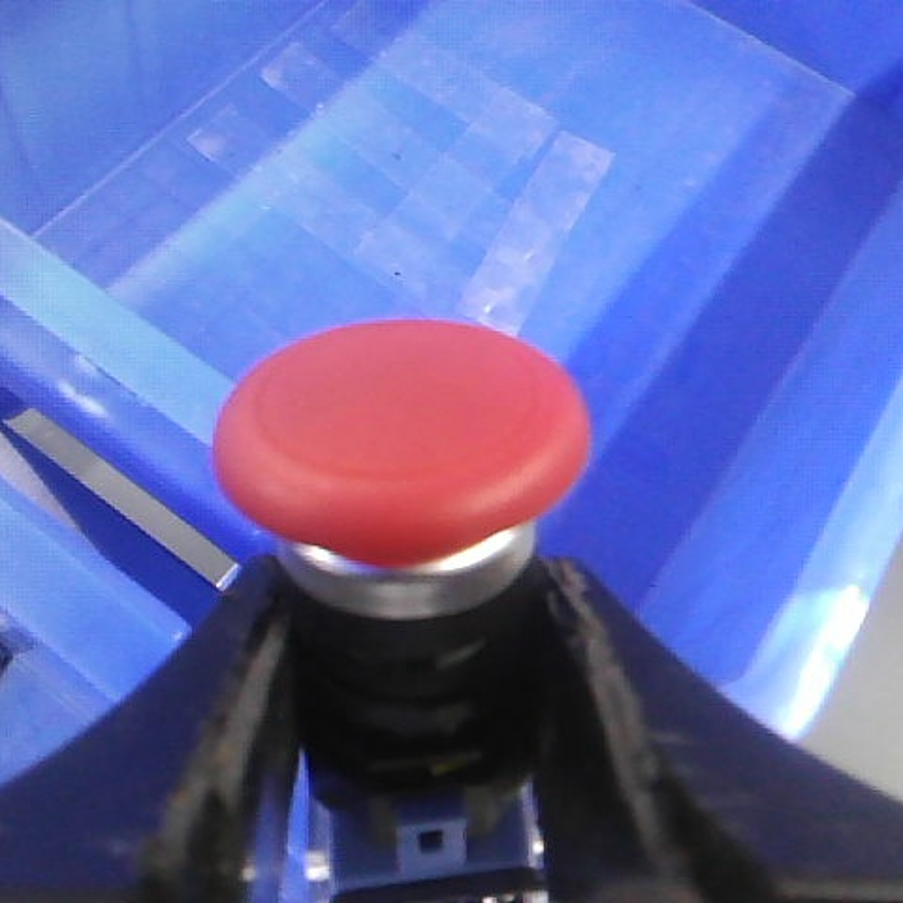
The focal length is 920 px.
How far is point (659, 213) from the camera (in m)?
0.46
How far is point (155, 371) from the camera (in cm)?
20.6
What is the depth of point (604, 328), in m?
0.42
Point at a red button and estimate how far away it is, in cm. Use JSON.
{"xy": [403, 439], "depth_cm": 9.1}
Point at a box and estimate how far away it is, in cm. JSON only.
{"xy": [426, 209], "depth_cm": 44.1}
